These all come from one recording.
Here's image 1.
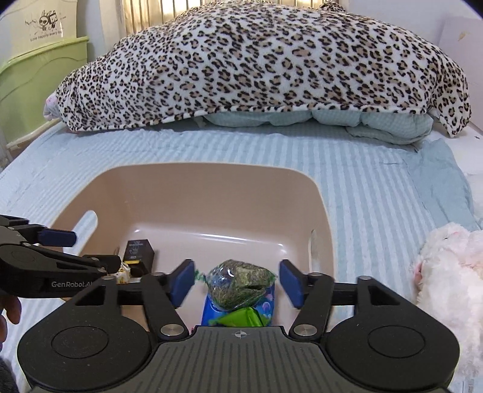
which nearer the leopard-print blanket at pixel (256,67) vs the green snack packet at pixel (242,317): The green snack packet
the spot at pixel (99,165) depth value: 19.6 in
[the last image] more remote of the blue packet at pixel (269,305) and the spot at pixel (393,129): The spot at pixel (393,129)
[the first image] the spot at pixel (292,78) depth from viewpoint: 17.9 in
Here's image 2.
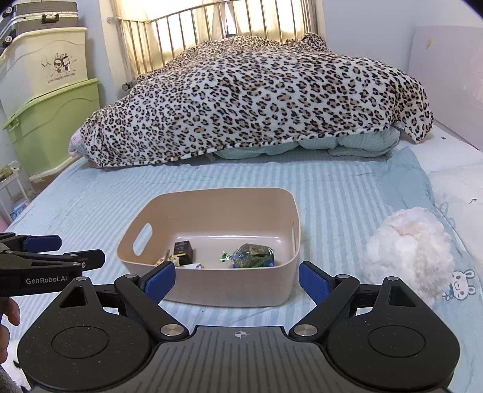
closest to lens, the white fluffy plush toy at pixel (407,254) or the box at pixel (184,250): The white fluffy plush toy
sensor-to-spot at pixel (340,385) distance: 1.4 in
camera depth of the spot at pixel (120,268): 17.5 in
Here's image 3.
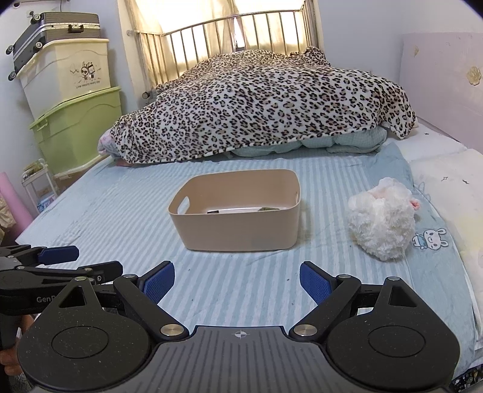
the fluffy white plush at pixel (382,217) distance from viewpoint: 15.5 in
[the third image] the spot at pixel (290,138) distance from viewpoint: 33.5 in
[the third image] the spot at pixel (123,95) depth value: 58.0 in
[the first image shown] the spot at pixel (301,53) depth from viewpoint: 16.1 in
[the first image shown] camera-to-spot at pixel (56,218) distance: 8.1 in
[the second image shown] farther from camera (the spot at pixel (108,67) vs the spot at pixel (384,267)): The spot at pixel (108,67)
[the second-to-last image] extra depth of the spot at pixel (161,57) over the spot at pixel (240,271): 54.1 in
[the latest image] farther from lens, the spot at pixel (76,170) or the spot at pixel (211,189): The spot at pixel (76,170)
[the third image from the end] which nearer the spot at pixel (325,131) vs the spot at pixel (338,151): The spot at pixel (338,151)
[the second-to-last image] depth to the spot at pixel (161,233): 19.0 in
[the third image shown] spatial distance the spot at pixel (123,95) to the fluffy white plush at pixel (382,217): 74.8 in
